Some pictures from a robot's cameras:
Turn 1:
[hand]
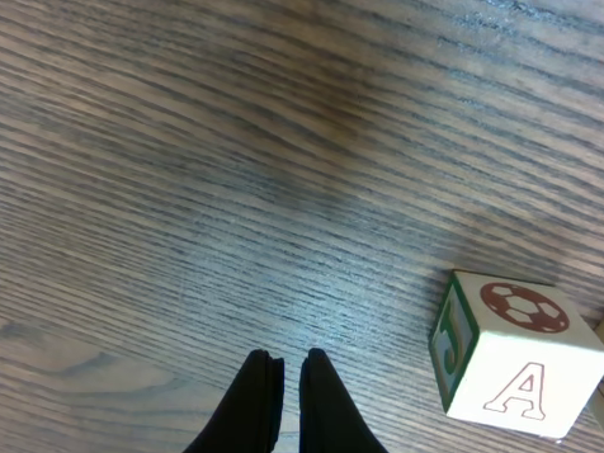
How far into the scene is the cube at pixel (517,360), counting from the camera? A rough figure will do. 10cm
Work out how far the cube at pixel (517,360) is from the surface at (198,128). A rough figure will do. 10cm
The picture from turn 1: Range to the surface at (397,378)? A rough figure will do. 15cm
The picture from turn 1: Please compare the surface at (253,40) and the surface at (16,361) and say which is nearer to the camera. the surface at (253,40)
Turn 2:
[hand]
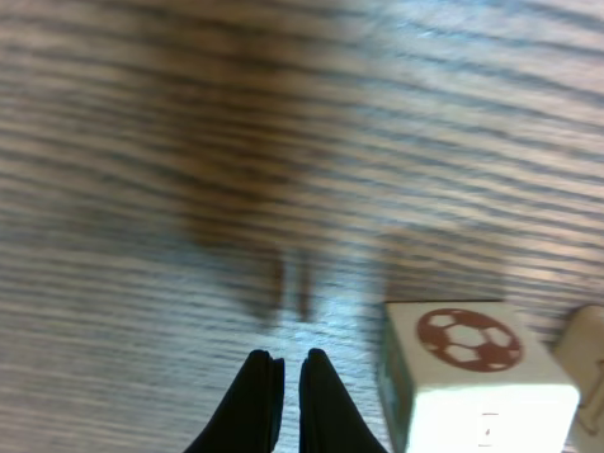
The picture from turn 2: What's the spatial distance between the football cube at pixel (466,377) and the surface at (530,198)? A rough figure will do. 4cm
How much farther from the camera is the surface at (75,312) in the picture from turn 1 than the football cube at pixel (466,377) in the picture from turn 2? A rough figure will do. 7cm
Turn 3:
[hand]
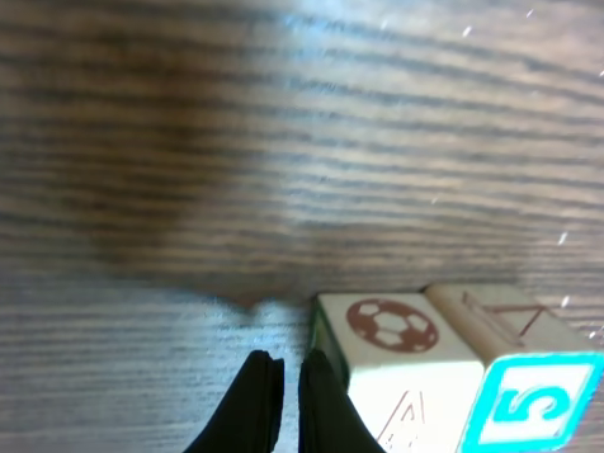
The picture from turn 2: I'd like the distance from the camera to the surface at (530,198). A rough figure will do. 9cm
